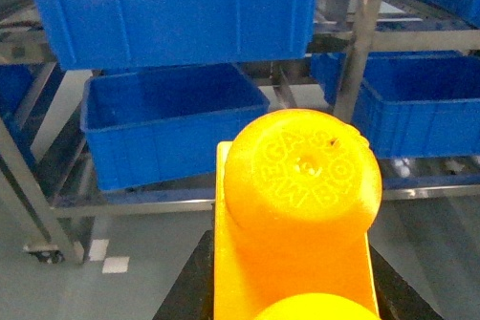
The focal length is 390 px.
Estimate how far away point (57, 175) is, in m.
1.002
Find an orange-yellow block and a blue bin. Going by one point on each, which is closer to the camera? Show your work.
Orange-yellow block: at (298, 175), depth ~ 6.6 cm
Blue bin: at (164, 140), depth ~ 89.6 cm
Compare the depths: 6.6 < 89.6
Answer: orange-yellow block
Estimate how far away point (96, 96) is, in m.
1.084
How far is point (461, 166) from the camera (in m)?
1.127
